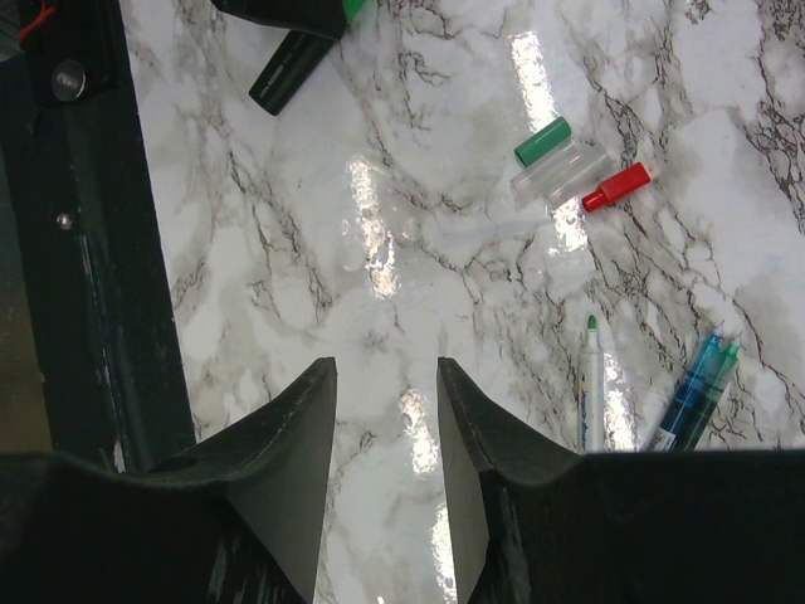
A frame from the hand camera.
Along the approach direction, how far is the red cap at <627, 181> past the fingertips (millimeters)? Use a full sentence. The axial distance from the jaws to the red cap at <627, 181> is 130 millimeters.
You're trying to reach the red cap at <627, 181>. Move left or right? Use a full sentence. To bring the tool in line with the red cap at <627, 181>, nudge it right.
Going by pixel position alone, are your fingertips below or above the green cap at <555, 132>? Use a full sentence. The fingertips appear below the green cap at <555, 132> in the picture.
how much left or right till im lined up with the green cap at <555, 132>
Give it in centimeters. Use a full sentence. The arm's lateral step to align the jaws with the green cap at <555, 132> is 8.8 centimeters right.
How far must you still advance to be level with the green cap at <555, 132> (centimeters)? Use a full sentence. The gripper's remaining advance to be level with the green cap at <555, 132> is 16.1 centimeters.
